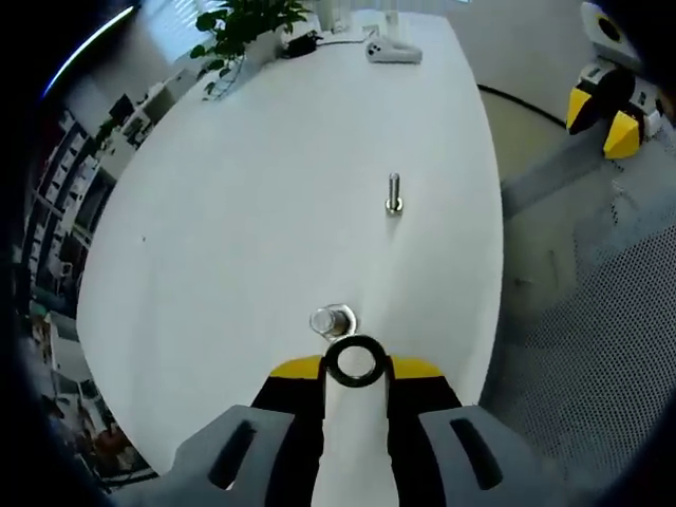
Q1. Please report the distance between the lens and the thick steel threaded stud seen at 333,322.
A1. I'd estimate 5.9 inches.

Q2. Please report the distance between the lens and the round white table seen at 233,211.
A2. I'd estimate 11.1 inches.

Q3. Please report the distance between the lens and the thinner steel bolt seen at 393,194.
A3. I'd estimate 8.3 inches.

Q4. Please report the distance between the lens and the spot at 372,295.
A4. I'd estimate 8.7 inches.

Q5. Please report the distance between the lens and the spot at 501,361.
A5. I'd estimate 7.2 inches.

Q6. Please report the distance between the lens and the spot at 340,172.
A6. I'd estimate 10.9 inches.

